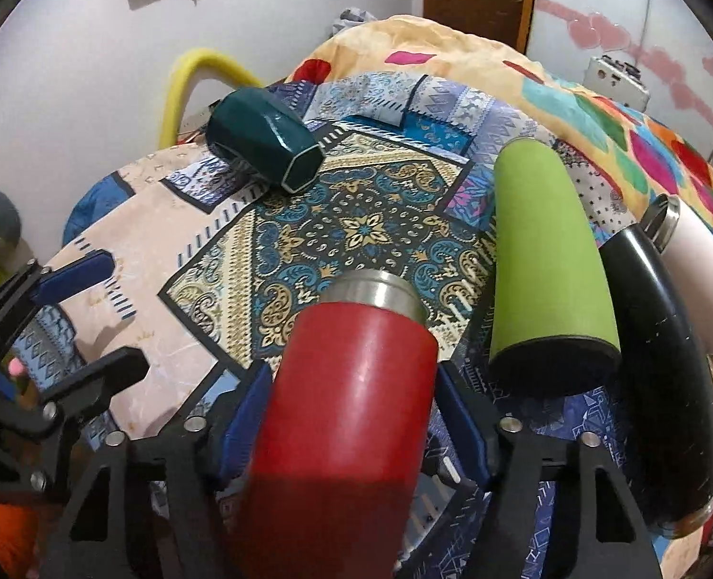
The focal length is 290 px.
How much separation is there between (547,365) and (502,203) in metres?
0.107

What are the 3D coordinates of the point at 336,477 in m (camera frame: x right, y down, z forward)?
(-0.005, 0.052, 0.070)

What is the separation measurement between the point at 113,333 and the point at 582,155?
590 mm

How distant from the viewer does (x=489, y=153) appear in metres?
0.361

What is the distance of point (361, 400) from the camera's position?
83 millimetres

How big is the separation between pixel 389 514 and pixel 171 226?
0.819 feet

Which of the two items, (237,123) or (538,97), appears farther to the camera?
(538,97)

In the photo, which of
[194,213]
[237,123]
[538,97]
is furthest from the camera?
[538,97]

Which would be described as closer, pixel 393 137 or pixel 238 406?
pixel 238 406

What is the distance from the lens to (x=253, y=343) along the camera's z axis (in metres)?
0.154

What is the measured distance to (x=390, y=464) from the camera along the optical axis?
0.076 m

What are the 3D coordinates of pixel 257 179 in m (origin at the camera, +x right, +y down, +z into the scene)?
(-0.086, -0.097, 0.236)

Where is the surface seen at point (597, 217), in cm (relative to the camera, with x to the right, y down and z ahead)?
(36.2, -11.0, 32.1)

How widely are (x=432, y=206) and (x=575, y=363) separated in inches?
6.02

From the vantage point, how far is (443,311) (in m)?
0.161

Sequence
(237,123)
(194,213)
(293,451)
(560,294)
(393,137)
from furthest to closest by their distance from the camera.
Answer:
1. (393,137)
2. (194,213)
3. (237,123)
4. (560,294)
5. (293,451)

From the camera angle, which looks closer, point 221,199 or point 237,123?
point 237,123

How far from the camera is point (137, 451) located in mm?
57

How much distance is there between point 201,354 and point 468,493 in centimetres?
16.0

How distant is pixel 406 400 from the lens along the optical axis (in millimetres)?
88

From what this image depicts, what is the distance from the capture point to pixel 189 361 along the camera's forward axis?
0.147 meters

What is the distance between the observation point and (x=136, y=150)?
793mm

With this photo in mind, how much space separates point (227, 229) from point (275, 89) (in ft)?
1.726
